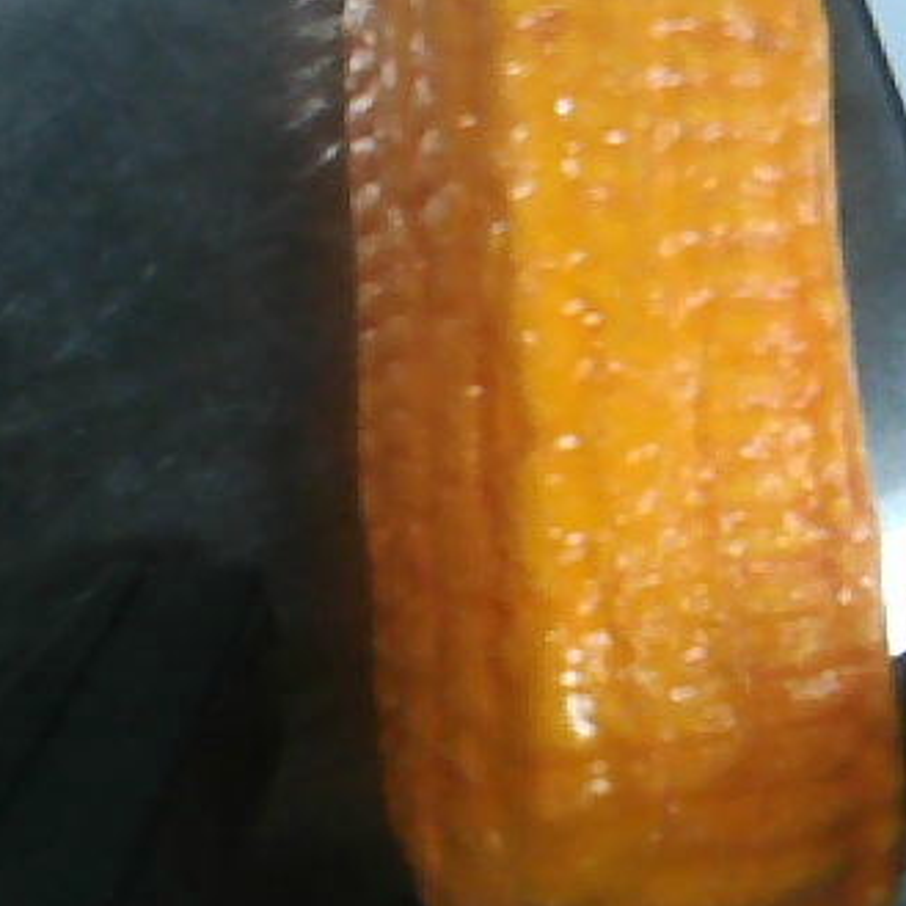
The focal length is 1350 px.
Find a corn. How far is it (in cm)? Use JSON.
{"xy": [643, 772], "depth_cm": 9.7}
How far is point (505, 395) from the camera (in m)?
0.101
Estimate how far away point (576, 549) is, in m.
0.098
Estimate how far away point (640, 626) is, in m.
0.099
